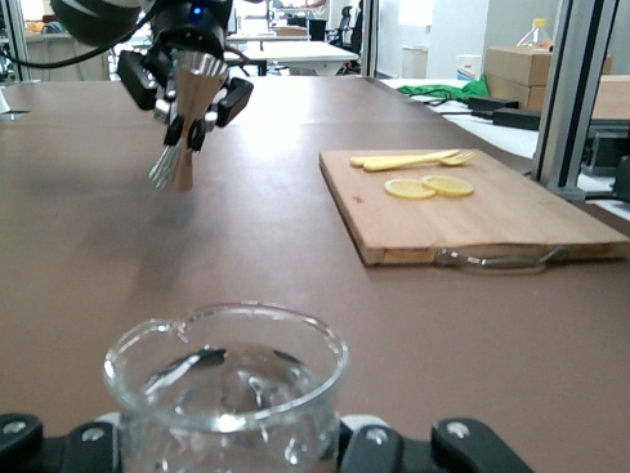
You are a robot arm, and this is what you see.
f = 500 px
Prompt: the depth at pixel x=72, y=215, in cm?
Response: 52.3

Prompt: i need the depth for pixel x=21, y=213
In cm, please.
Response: 52.7

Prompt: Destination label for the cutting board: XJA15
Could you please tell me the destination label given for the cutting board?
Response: XJA15

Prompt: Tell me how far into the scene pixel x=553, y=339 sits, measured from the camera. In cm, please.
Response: 34.6

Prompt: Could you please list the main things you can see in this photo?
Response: I can see a clear glass container, a robot gripper holding a metallic object, and a wooden board with lemon slices and yellow utensils on a brown table.

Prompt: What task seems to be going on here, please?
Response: The robot seems to be preparing a drink.

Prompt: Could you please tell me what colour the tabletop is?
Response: The tabletop is brown.

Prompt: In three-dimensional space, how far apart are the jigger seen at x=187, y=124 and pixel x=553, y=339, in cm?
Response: 32.0

